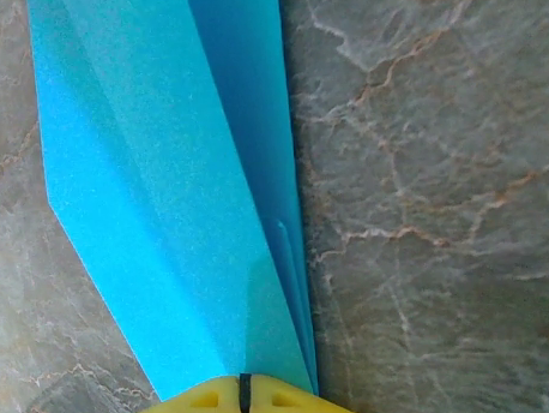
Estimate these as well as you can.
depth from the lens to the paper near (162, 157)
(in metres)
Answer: ~0.089 metres
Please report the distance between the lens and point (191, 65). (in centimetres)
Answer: ~7.8 centimetres
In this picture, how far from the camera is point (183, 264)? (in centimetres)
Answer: ~9.3 centimetres
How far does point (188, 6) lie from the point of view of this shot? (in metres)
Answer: ~0.076 metres
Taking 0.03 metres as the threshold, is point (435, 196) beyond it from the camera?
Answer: Yes
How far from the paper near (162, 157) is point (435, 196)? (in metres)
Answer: ~0.050 metres
